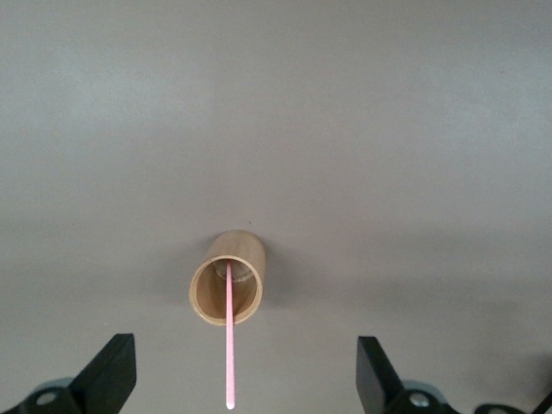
With respect to the fingers, the tan cup at (240, 247) is located on the left.
With respect to the fingers, the pink stick at (230, 382) is located on the left.
In the eye-in-hand camera, the up/down gap between the gripper's aim and the pink stick at (230, 382) is 124 mm down.
